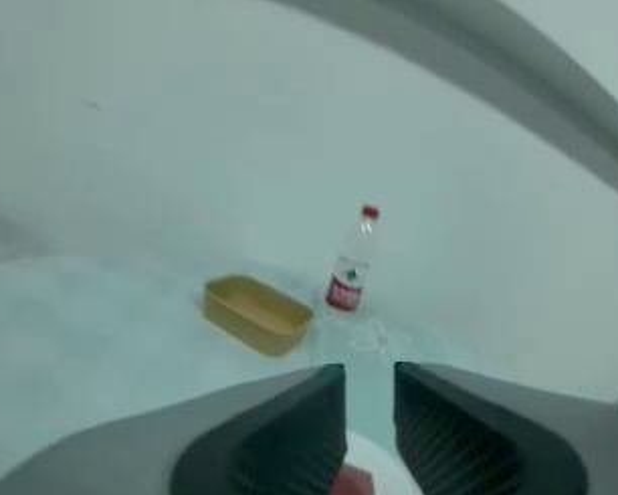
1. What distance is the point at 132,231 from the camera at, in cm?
The depth is 70.1 centimeters.
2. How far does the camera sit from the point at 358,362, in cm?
The camera is 47.8 centimeters from the point at 358,362.
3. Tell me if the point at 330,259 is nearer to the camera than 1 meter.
yes
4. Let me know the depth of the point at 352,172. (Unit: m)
0.703 meters from the camera.
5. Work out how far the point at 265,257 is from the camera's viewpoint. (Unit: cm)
74.5 centimeters, roughly.
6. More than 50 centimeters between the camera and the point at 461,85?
yes
